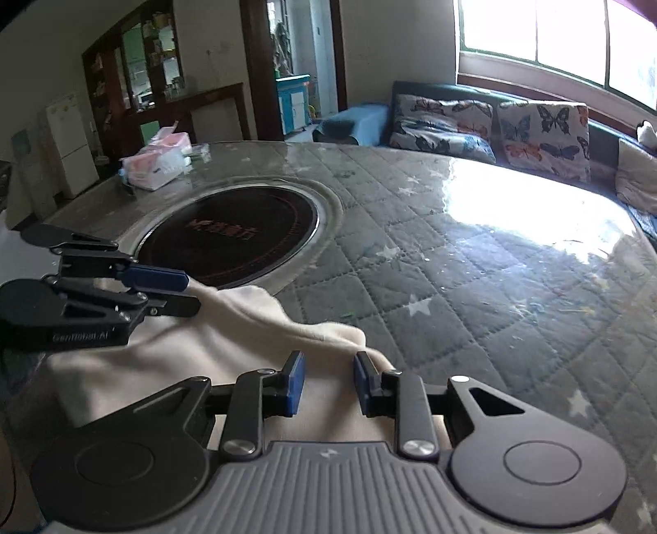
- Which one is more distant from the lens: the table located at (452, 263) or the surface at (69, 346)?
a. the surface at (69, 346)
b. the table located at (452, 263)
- b
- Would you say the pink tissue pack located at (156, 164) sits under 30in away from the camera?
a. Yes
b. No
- a
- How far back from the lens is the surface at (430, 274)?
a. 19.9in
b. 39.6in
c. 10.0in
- c
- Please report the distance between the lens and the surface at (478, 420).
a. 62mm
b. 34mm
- a
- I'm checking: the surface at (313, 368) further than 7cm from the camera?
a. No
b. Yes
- b
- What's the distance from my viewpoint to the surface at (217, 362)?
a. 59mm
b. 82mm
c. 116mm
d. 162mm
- d
